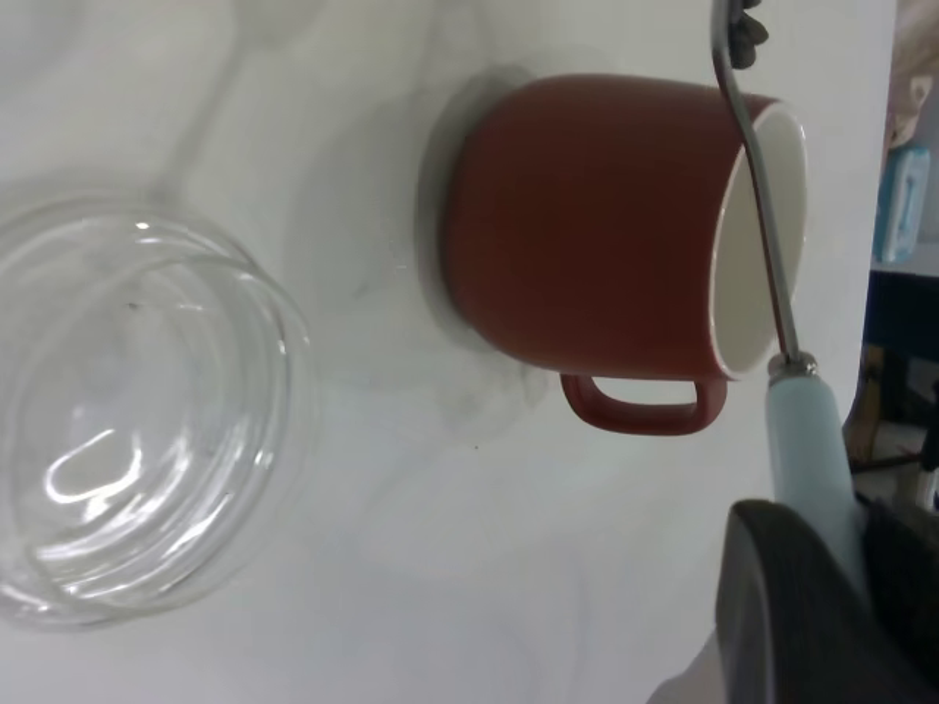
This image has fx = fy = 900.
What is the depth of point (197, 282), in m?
0.210
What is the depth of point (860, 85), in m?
0.695
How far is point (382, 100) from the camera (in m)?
0.249
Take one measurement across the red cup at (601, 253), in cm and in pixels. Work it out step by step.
True size: about 12.4 cm
Edge pixels: (576, 76), (627, 432)
Size in the image = sqrt((627 - 576)^2 + (432 - 76)^2) = 360 px
